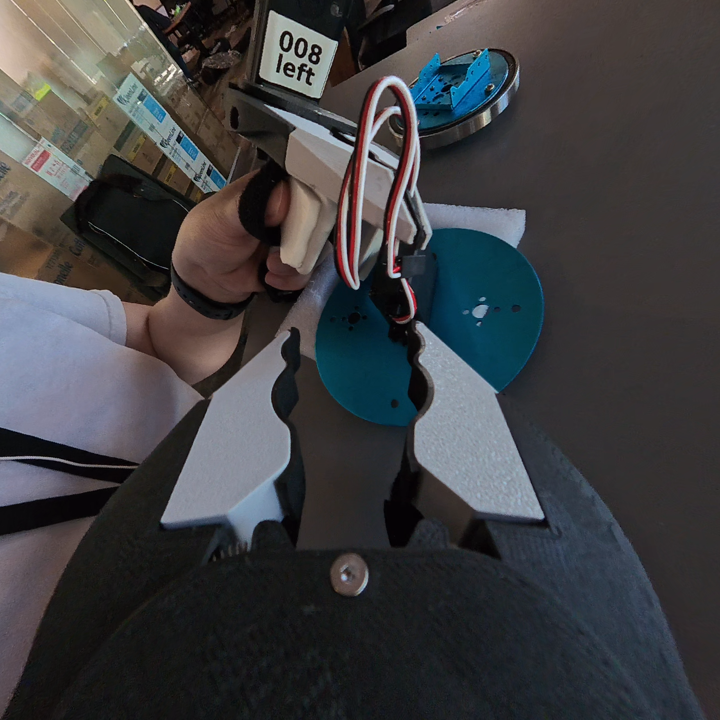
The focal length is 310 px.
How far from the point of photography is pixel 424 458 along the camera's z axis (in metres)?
0.07

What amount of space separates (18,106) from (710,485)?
304.8 centimetres

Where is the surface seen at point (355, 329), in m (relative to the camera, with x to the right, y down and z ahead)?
(-0.003, -0.018, 0.182)

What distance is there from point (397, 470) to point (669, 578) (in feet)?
0.31

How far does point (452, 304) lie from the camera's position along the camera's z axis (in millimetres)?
160

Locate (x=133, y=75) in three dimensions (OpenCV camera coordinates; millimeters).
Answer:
(-1797, -2264, 2428)

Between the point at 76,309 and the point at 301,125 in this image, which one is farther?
the point at 76,309

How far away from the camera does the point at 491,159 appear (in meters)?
0.21

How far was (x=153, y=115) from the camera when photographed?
254.8 centimetres

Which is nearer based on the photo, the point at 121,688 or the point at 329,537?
the point at 121,688

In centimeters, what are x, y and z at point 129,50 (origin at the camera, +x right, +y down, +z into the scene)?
(-181.7, -243.8, 240.6)

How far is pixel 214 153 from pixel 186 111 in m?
0.37

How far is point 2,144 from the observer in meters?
1.66

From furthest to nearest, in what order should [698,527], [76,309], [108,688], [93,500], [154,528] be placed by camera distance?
[76,309] → [93,500] → [698,527] → [154,528] → [108,688]

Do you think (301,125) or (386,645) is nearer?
(386,645)

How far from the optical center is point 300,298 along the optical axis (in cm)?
21.3

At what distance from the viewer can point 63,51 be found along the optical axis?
6.531 feet

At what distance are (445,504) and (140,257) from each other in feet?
6.93

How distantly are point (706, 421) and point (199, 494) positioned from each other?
16.3 cm

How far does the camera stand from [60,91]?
1953 mm

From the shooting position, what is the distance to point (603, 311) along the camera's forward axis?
0.469ft

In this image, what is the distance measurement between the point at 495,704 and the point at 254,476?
0.05 metres

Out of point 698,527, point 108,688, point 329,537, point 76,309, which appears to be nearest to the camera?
point 108,688
